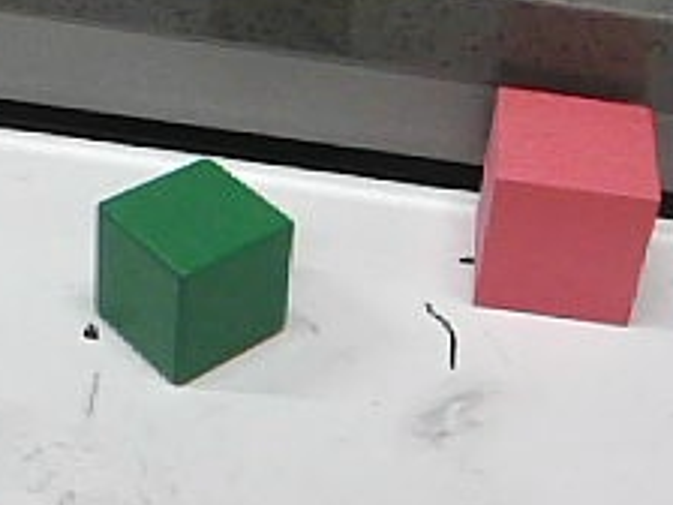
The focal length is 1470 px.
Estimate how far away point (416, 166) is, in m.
0.606
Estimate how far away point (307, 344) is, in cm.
51.4
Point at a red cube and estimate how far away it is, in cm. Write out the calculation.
Pixel: (572, 184)
Edge pixels: (554, 315), (583, 101)
Span in the image = √((583 - 554)² + (315 - 101)²) = 216 px
Physical span ≈ 8.0 cm
Depth = focal length × physical span / span in the image = 1470 × 8.0 / 216 = 54.4 cm
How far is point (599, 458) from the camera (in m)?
0.488
